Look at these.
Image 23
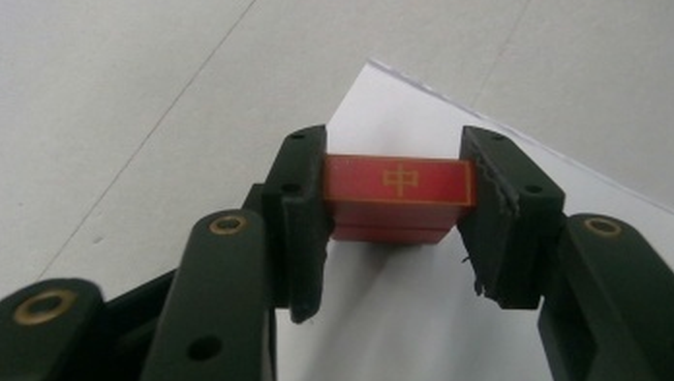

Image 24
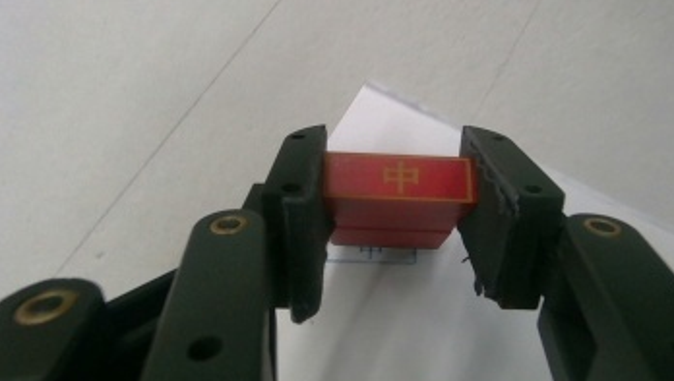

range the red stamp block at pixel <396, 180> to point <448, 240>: 2 inches
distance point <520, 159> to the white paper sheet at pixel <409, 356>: 3 inches
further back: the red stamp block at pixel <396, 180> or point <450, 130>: point <450, 130>
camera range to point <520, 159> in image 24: 4 inches
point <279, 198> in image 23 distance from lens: 3 inches
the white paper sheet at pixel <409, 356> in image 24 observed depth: 5 inches
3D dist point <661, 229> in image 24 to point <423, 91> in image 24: 4 inches
